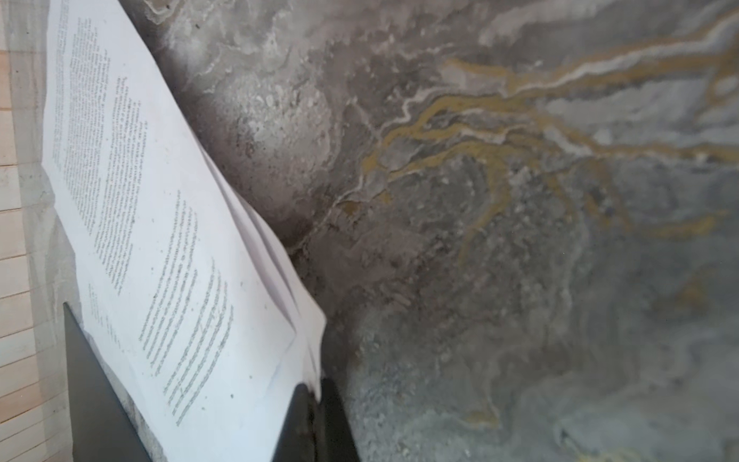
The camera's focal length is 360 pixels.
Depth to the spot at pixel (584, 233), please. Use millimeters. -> About 82 mm
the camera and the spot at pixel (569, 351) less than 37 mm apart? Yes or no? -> No
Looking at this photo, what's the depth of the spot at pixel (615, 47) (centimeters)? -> About 7.2 cm
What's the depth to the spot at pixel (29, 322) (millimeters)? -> About 521 mm
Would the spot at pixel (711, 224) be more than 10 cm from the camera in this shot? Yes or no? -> No
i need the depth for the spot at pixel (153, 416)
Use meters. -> About 0.236 m
